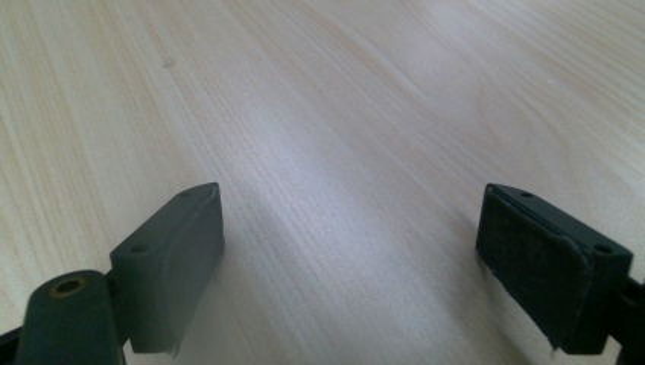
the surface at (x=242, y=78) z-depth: 14 cm.
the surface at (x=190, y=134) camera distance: 13 cm.
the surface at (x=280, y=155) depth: 12 cm.
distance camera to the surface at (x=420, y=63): 14 cm.
